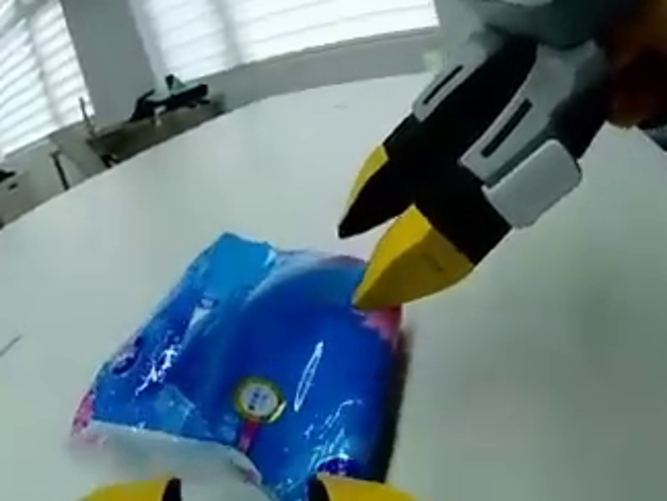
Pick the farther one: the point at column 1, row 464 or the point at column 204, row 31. The point at column 204, row 31
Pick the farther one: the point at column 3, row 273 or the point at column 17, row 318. The point at column 3, row 273
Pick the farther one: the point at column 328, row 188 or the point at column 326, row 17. The point at column 326, row 17
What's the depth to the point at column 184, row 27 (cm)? 225.5 cm
